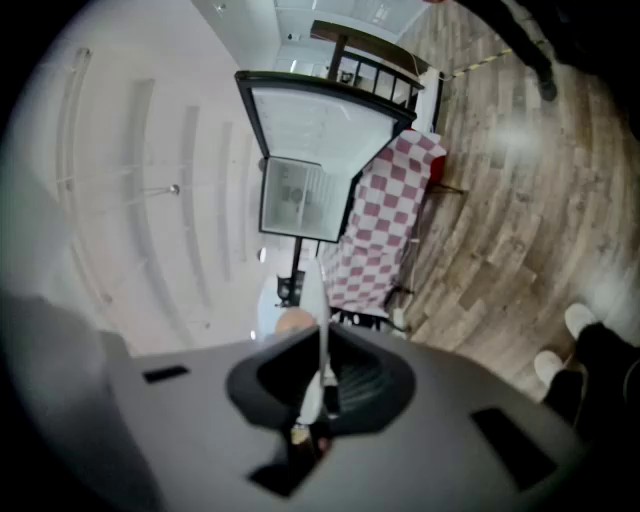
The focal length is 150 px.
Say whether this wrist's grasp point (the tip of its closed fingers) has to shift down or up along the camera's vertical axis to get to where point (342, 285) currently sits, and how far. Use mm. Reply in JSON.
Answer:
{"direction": "down", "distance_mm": 149}

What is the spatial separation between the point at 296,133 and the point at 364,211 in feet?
1.427

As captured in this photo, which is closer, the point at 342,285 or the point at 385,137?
the point at 385,137

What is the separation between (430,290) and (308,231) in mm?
985

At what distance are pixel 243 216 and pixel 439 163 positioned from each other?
422.0 centimetres

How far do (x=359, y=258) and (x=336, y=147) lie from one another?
21.46 inches

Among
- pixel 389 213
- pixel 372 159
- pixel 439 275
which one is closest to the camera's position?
pixel 372 159

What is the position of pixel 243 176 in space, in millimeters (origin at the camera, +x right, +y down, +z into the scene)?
(-2029, -1909, 3321)

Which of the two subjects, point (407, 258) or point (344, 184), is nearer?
point (344, 184)

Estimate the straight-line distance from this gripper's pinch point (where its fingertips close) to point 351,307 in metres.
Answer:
0.927

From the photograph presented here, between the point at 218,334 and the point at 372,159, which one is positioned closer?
the point at 372,159

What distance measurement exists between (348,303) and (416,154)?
940 mm

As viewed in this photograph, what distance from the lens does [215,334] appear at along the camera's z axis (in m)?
3.245

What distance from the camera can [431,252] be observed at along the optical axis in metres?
1.017

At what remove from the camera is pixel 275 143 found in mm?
494

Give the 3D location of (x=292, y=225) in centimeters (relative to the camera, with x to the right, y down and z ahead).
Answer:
(-18.6, -15.7, 88.2)

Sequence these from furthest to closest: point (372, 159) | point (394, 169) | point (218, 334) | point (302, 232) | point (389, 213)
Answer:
point (218, 334) > point (302, 232) > point (389, 213) > point (394, 169) > point (372, 159)

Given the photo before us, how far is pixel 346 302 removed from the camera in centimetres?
95.9

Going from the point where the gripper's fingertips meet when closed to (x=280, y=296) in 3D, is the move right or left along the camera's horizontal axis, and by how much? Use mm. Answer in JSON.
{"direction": "left", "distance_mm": 441}

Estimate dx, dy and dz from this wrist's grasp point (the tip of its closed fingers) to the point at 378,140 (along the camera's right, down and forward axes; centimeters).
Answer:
(16.9, -38.1, 26.3)

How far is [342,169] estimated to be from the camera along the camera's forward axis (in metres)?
0.602

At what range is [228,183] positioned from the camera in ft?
10.909

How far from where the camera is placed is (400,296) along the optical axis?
1282 millimetres

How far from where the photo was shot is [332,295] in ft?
3.015

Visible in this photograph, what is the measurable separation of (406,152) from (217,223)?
4.644m

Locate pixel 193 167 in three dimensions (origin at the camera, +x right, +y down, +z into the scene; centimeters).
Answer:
(-306.0, -198.5, 260.4)

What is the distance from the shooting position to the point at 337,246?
96.7cm
